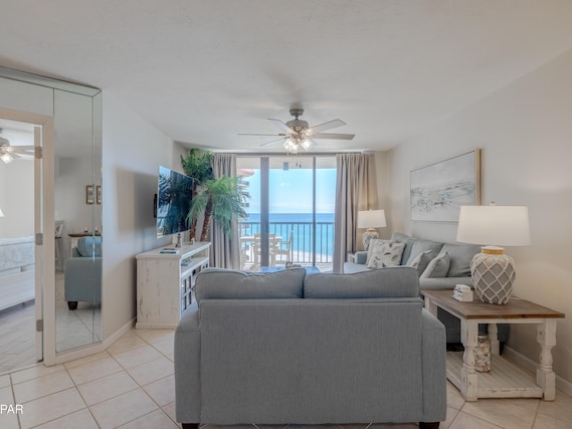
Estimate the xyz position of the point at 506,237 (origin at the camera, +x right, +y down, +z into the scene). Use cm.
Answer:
(153, 16, 210)

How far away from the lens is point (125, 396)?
6.39 feet

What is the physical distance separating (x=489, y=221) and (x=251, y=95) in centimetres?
224

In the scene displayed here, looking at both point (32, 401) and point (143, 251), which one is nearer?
point (32, 401)

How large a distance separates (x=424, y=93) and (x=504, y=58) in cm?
68

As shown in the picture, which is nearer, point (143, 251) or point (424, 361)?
point (424, 361)

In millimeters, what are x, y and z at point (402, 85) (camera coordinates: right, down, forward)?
(1030, -1144, 2634)

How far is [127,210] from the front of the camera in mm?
3094

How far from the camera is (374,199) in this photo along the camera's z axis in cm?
537

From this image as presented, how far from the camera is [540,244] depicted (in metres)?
2.39

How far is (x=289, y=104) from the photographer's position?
3032 mm

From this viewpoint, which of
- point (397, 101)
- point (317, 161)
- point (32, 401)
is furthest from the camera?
point (317, 161)

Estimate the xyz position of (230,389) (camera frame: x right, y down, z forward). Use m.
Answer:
(-0.30, 0.95, 1.55)

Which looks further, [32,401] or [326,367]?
[32,401]

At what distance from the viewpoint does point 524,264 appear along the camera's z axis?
2538mm

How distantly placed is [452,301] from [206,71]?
8.56ft

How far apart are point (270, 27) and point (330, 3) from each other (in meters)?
0.38

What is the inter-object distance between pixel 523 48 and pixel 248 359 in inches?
107

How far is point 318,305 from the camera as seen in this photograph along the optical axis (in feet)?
5.19

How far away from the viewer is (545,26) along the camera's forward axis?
1.84 m

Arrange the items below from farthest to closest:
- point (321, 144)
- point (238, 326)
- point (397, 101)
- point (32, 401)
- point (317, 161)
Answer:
point (317, 161) → point (321, 144) → point (397, 101) → point (32, 401) → point (238, 326)

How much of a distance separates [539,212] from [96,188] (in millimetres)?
3732

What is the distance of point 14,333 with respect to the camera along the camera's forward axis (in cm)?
289
